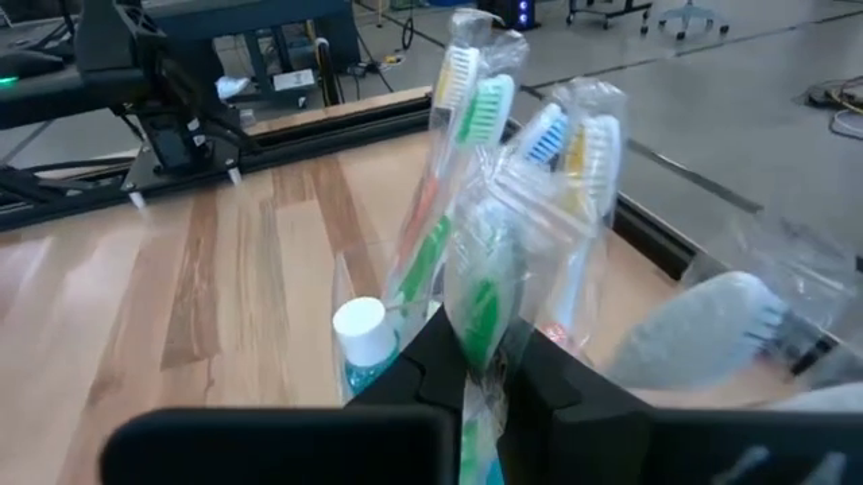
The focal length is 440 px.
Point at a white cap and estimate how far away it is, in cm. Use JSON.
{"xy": [364, 332], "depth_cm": 17.7}
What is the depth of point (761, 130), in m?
2.338
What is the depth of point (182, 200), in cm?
49.2
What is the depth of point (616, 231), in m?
0.368
